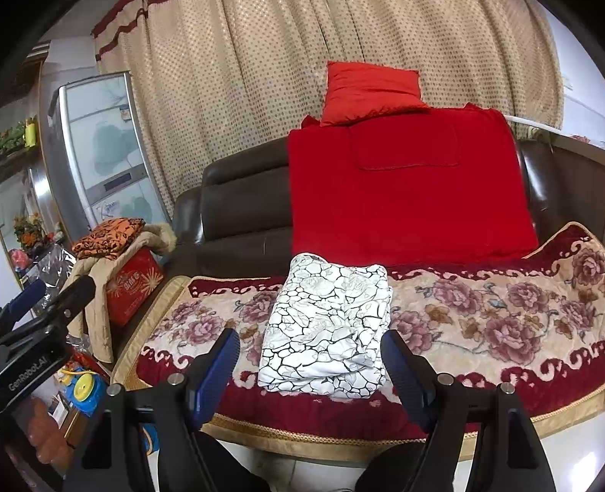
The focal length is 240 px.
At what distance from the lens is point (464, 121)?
597 millimetres

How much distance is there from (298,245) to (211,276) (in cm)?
37.6

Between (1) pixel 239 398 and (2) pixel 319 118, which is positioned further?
(2) pixel 319 118

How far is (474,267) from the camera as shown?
0.543 m

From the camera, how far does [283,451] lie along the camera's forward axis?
0.885ft

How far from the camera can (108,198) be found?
32.80 inches

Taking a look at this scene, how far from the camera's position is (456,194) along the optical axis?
612mm

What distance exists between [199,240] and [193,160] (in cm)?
50.4

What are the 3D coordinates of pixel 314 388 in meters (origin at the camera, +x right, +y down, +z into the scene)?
(0.021, 0.251, 0.360)

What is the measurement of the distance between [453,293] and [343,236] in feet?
1.234

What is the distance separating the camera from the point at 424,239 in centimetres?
64.7

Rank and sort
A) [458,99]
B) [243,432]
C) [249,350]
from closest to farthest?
[243,432], [249,350], [458,99]

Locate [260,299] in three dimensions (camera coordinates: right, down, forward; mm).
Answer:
(-120, 152, 652)

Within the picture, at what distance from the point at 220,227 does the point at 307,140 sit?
499 millimetres

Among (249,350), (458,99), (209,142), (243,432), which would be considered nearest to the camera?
(243,432)

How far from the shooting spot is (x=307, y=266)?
611 millimetres

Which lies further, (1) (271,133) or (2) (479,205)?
(1) (271,133)

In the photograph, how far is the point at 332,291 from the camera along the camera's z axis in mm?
532

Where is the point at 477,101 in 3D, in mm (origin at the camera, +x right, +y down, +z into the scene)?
(813, -702, 716)

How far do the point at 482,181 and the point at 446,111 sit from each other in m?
0.283

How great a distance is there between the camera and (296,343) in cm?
39.8

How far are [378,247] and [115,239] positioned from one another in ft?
2.897

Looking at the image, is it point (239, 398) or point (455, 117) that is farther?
point (455, 117)
